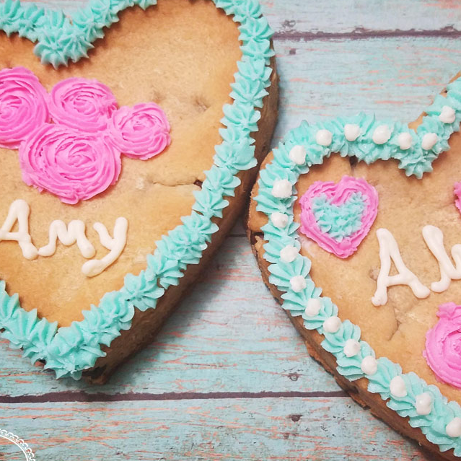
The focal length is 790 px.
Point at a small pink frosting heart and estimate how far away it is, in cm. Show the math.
Position in the image: (338, 213)
Edges: (314, 241), (367, 181)
Size in the image = √((367 − 314)² + (241 − 181)²) = 80 px
True size ≈ 4.1 cm
Distance = focal length × true size ÷ size in the image = 790 × 4.1 ÷ 80 = 40.5 cm
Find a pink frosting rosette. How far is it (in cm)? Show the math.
Position in the image: (68, 163)
Edges: (18, 154), (119, 170)
Size in the image = √((119 − 18)² + (170 − 154)²) = 102 px
True size ≈ 5.4 cm
Distance = focal length × true size ÷ size in the image = 790 × 5.4 ÷ 102 = 41.8 cm
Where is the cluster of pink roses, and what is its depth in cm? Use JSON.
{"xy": [64, 130], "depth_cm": 41.6}
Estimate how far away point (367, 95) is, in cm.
47.4
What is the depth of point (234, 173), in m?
0.409
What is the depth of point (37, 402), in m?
0.445
